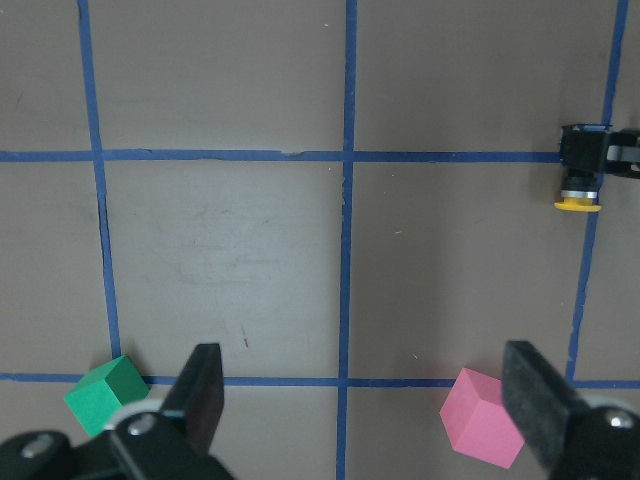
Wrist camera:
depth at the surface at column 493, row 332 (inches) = 18.9
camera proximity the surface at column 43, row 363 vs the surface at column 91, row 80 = surface at column 91, row 80
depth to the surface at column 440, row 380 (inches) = 19.4
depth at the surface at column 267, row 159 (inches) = 17.4
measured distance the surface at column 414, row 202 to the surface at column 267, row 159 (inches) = 5.8
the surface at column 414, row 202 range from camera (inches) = 17.7
